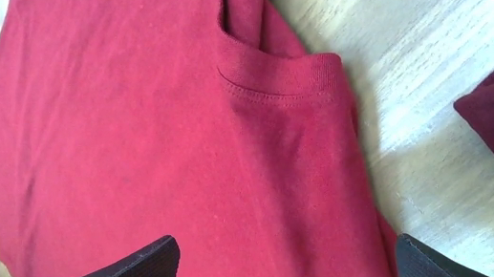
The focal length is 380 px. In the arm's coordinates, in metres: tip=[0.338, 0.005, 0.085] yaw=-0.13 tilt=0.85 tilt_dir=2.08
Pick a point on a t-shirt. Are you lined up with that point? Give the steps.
T-shirt: pixel (161, 106)
Spot straight below the gripper: (343, 214)
Gap right in the image ~ -0.163 m
Gap up in the image ~ 0.055 m
Image right, in the arm's axes = (cos(yaw), sin(yaw)) = (cos(-0.13), sin(-0.13)) = (0.992, -0.130)
Image up, in the arm's axes = (-sin(yaw), cos(yaw)) = (0.130, 0.992)
Move = gap right * image right + gap up * image up = -0.163 * (0.992, -0.130) + 0.055 * (0.130, 0.992) = (-0.155, 0.076) m
Target = tip + move = (0.338, 0.005) + (-0.155, 0.076) = (0.183, 0.081) m
Distance to move = sqrt((-0.155)**2 + 0.076**2) = 0.173 m
Lined up (within 0.02 m)? 0.173 >= 0.02, so no
